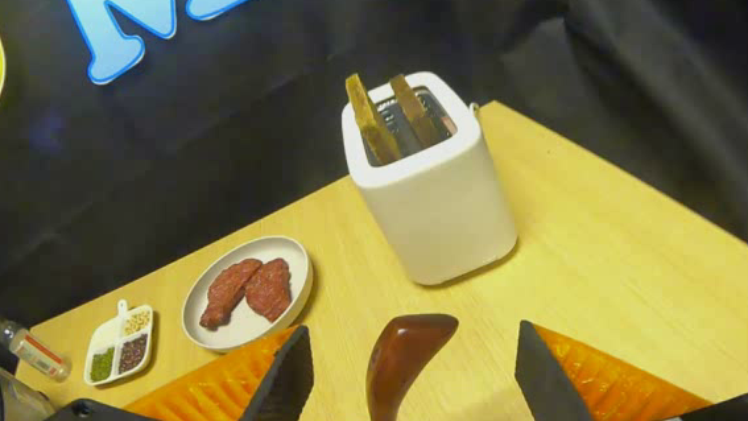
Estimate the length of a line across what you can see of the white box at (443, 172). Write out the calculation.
True size ≈ 11.2 cm
Endpoints: (369, 208), (489, 151)
Apparent size = √((489 - 369)² + (208 - 151)²) = 133 px
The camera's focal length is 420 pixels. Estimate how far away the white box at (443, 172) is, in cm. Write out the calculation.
Distance from the camera = focal length · true size / apparent size = 420 · 11.2 / 133 = 35.4 cm
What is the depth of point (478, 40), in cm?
82.3
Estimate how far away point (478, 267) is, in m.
0.40
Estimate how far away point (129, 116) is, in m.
0.62
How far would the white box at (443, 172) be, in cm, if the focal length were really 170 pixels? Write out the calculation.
Distance from the camera = focal length · true size / apparent size = 170 · 11.2 / 133 = 14.3 cm
